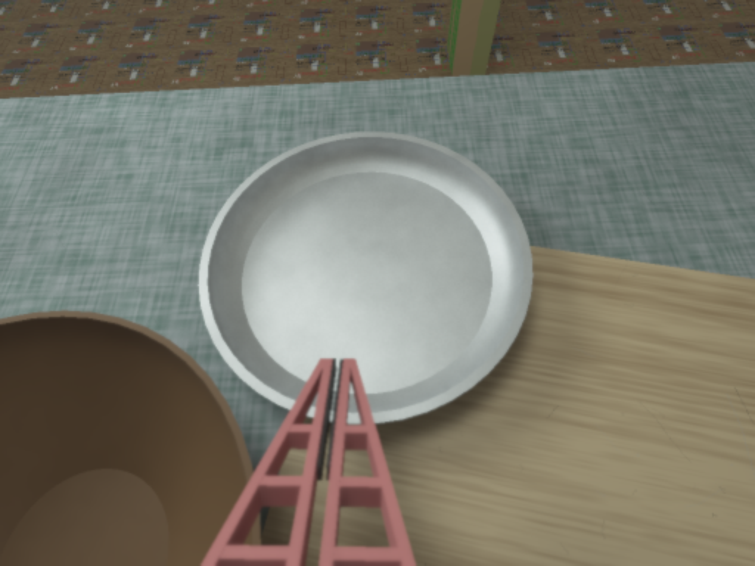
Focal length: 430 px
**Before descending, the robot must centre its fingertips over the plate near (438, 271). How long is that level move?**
2.5 inches

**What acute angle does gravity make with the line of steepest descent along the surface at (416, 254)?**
90 deg

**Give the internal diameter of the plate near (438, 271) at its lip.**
5.7 inches

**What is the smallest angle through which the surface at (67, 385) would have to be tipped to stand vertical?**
45 deg

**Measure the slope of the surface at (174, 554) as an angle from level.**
33 deg

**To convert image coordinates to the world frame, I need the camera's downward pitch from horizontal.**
63 deg

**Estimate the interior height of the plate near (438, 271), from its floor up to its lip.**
0.6 inches

